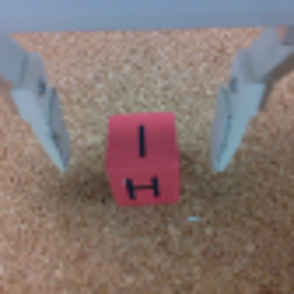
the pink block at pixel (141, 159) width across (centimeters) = 3.3
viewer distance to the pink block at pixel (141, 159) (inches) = 6.7
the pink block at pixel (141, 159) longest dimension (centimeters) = 4.7
